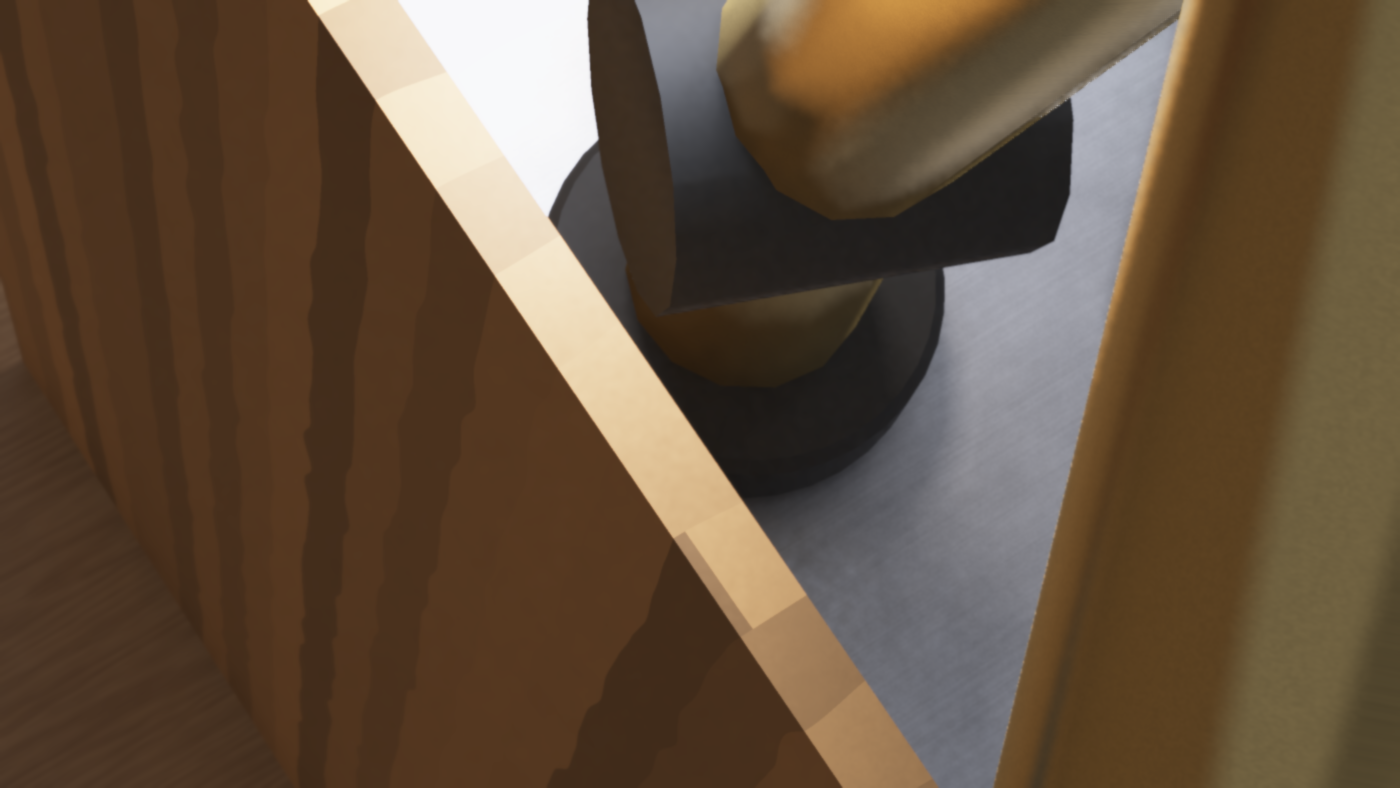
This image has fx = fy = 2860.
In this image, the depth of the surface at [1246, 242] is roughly 333 mm.
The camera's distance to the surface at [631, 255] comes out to 820 mm.
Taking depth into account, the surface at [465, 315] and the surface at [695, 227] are 68 mm apart.
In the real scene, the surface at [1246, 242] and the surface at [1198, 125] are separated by 17 mm, point to point.
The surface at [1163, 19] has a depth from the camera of 558 mm.
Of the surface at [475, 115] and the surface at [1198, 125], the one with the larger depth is the surface at [475, 115].
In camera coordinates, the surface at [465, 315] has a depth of 772 mm.
